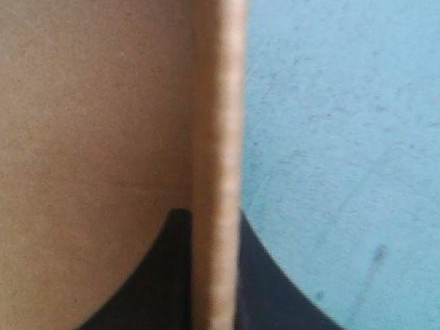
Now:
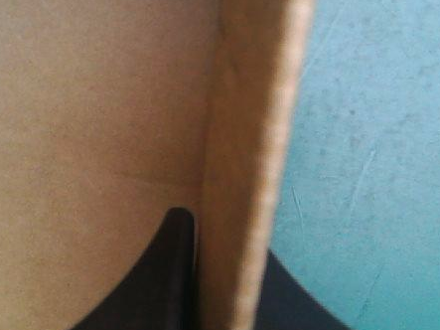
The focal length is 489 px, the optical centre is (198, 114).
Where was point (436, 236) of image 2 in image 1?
[301, 246]
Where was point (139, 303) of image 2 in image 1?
on the gripper
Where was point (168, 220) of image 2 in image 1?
on the gripper
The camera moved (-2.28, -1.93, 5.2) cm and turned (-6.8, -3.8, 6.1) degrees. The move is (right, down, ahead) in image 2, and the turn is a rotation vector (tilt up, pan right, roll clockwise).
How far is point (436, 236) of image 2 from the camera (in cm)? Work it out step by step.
Match in image 1: (301, 246)
Lens distortion: small
Without the rotation = (301, 246) rotated by (6.8, 3.8, -6.1) degrees = (343, 174)
Parallax in x = 343 - 436 = -93 px
Pixels from centre = 343 - 198 = 145 px
Depth = (focal length * move right - pixels from centre * move ahead) / parallax = (489 * (-2.28) - 145 * 5.2) / (-93) = (-1114.92 - 754) / (-93) = -1868.92 / (-93) = 20.1 cm
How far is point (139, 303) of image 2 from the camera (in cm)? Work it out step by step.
Match in image 1: it moves with the camera, so can't triangulate
Depth ~ 7.8 cm
